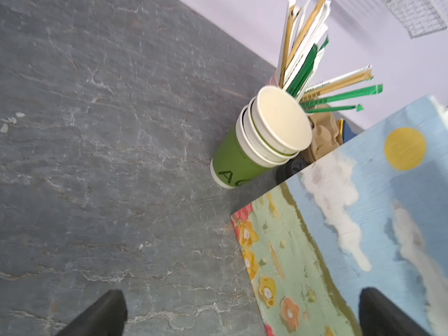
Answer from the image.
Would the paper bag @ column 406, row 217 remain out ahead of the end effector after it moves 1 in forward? yes
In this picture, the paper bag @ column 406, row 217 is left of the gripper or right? right
